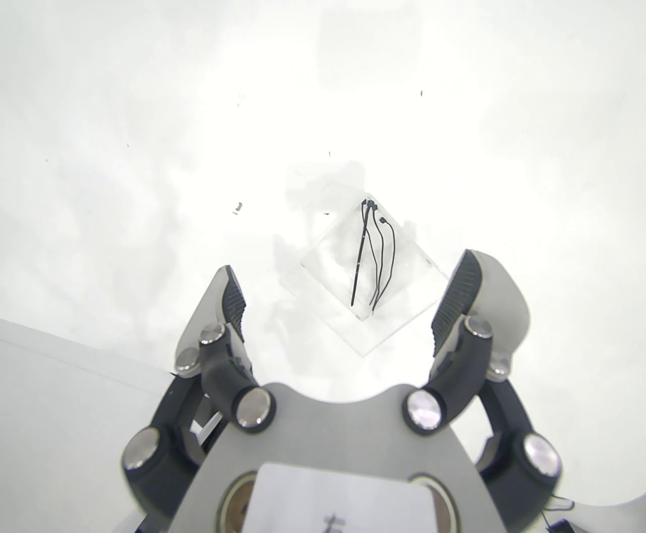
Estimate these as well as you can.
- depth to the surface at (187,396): 0.073 m.
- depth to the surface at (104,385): 1.178 m.
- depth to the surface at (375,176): 0.179 m.
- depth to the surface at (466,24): 0.147 m.
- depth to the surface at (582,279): 0.191 m.
